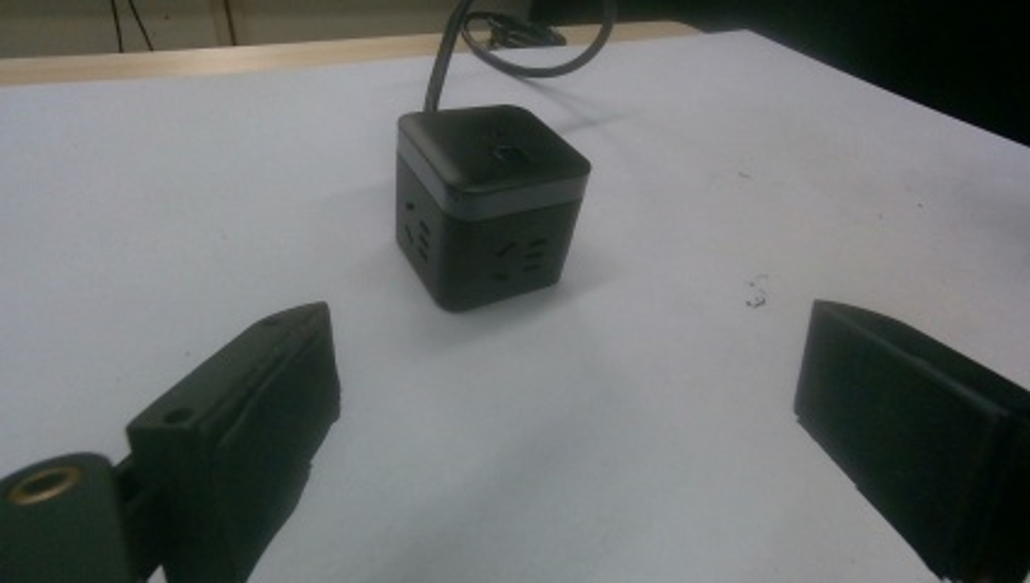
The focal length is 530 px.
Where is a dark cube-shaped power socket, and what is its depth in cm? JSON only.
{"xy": [491, 176], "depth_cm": 18.1}
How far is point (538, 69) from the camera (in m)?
0.39
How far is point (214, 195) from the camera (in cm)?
24.2
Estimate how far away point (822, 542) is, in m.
0.16
